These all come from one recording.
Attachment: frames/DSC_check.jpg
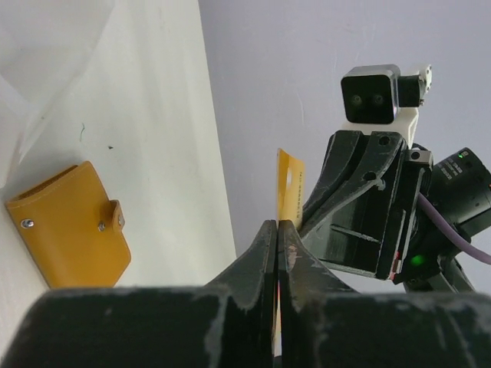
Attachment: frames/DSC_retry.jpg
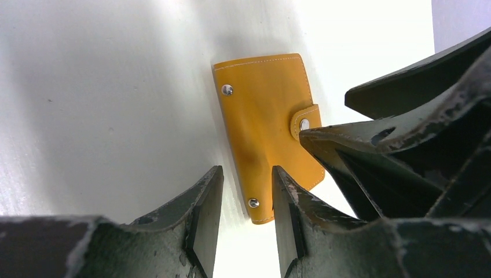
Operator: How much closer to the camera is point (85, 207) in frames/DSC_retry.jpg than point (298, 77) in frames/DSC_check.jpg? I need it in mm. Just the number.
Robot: 553
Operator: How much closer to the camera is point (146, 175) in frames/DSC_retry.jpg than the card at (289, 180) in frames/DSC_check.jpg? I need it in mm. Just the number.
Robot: 34
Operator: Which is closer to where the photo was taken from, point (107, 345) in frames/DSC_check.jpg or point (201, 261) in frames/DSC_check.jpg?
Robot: point (107, 345) in frames/DSC_check.jpg
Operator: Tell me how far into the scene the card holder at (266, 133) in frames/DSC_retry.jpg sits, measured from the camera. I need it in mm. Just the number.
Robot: 161
